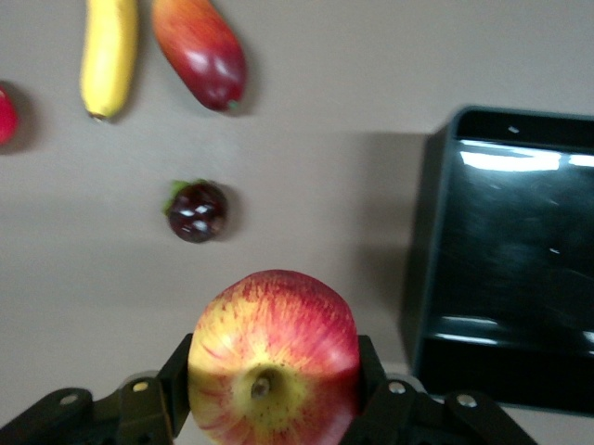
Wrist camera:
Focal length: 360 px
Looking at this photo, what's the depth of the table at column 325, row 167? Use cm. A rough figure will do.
38 centimeters.

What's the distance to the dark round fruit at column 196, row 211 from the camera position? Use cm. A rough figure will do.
34 centimeters.

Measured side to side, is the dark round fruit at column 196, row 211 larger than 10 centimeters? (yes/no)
No.

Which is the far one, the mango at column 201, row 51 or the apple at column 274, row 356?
The mango.

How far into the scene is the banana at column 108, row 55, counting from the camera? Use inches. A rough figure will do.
13 inches.

